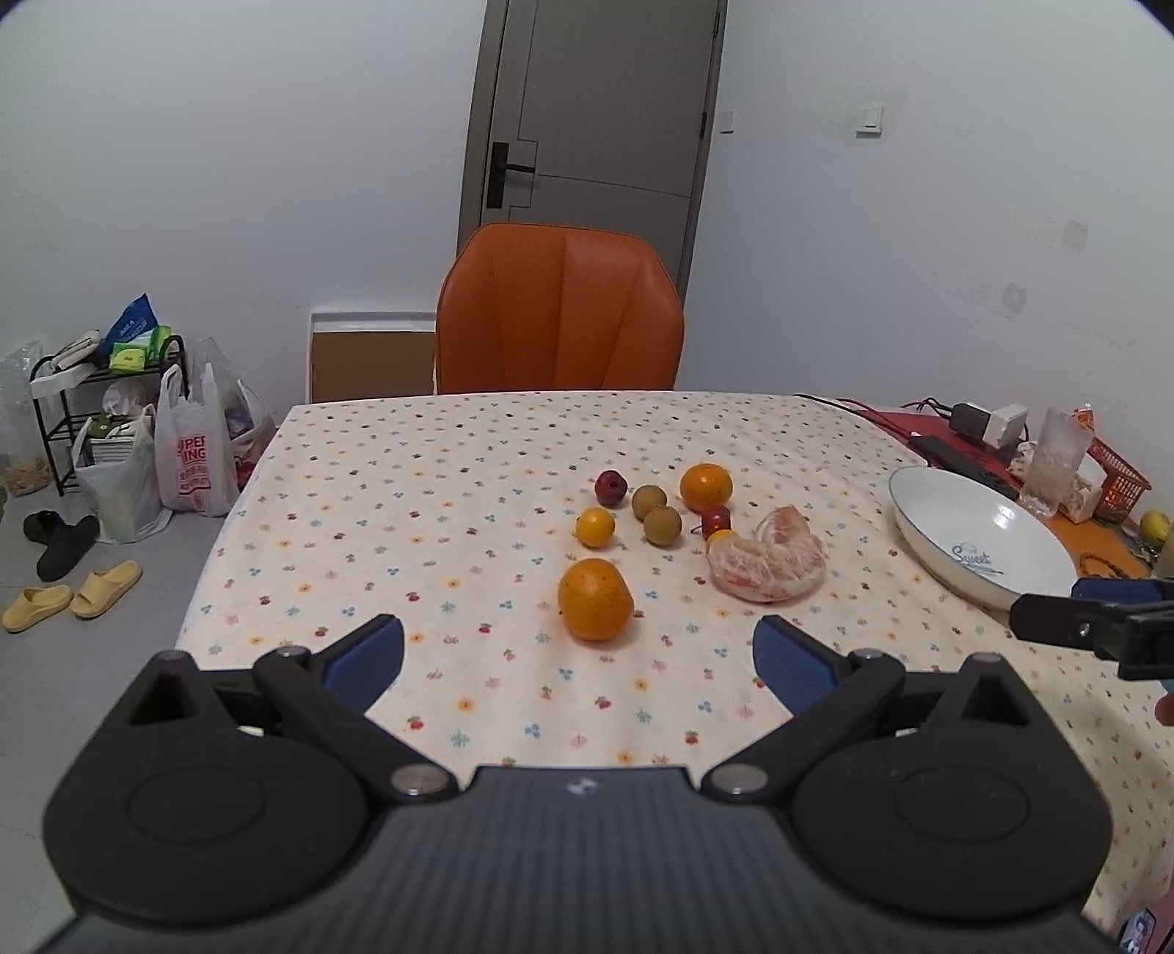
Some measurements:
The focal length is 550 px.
Query: To hide the part of the rack @ (x=173, y=346), which half of the photo should you cover, the left or right?
(1) left (2) right
Result: 1
Query: If the white plate @ (x=972, y=538) were pushed sideways toward the image's nearest edge, would it go right or left?
(1) left (2) right
Result: 2
